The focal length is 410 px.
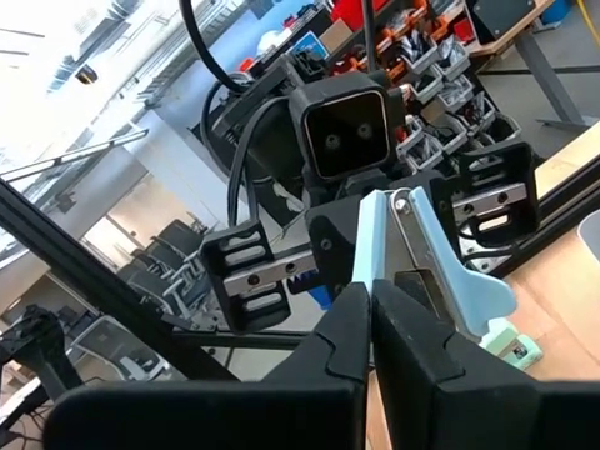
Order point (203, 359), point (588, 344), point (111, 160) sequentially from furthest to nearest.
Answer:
point (111, 160) > point (203, 359) > point (588, 344)

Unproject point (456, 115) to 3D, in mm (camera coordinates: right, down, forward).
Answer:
(805, -560, 2026)

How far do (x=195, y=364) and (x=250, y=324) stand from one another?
39.8 cm

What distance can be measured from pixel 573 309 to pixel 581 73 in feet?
9.966

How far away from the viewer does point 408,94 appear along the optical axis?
199.1 cm

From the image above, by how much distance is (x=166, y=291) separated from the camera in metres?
4.161

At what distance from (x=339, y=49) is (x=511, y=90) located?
2043 millimetres

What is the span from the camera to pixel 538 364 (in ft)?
1.293

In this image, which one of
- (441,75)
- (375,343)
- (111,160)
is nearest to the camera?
(375,343)

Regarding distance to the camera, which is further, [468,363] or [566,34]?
[566,34]

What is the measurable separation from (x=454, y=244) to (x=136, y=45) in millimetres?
4646

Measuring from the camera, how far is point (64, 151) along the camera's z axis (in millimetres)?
4254

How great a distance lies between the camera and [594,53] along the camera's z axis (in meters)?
2.739

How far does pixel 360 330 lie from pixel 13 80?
466.1 centimetres

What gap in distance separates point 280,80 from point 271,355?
104.74 inches

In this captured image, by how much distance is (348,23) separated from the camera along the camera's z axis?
76.96 inches

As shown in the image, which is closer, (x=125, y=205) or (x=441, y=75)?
(x=441, y=75)

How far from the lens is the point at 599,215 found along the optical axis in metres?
0.369

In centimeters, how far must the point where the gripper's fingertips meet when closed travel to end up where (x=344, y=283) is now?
9.0

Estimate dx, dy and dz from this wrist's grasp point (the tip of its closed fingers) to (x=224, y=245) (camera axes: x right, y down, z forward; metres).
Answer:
(-0.057, -0.009, 0.106)

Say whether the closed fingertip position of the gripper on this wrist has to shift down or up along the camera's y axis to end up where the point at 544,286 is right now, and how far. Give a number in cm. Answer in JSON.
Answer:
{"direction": "down", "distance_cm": 5.5}

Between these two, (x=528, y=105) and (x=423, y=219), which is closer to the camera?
(x=423, y=219)

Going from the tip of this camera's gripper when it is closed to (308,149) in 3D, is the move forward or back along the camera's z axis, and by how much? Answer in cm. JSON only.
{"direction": "forward", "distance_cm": 10.7}

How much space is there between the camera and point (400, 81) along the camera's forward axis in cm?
200.2

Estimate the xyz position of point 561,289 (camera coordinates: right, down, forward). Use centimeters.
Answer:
(29.9, 7.4, 44.0)

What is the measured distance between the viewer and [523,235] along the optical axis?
223mm

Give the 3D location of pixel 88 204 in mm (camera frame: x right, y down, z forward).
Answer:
(-2446, -237, 4853)
